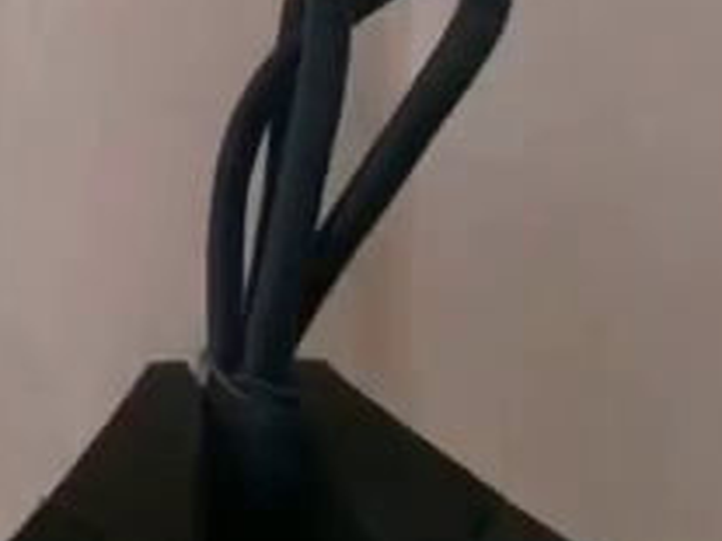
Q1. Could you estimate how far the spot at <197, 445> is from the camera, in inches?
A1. about 3.4 inches

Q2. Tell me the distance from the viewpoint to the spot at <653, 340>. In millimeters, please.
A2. about 157 millimeters

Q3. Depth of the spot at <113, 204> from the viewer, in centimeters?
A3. about 16.2 centimeters

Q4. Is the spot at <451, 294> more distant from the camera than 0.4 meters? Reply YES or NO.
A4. NO

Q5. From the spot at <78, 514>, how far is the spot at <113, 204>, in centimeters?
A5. about 9.5 centimeters

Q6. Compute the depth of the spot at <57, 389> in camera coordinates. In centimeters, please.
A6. about 16.3 centimeters

